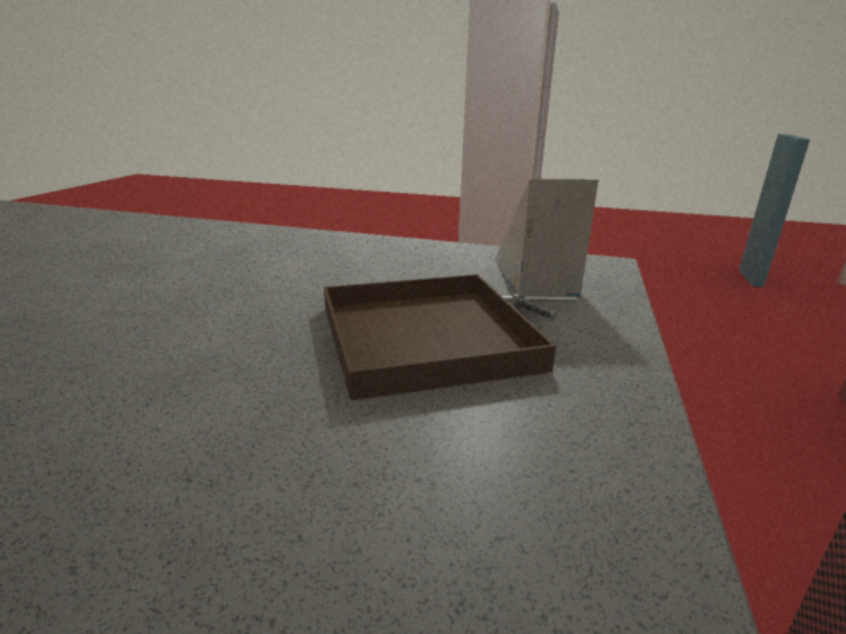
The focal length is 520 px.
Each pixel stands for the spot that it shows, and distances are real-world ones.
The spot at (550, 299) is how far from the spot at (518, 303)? 0.040 metres
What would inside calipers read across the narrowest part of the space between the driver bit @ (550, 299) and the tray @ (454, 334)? 0.016 metres
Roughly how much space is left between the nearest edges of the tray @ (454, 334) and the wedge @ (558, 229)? 0.037 metres
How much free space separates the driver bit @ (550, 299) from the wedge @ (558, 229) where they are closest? 0.004 metres
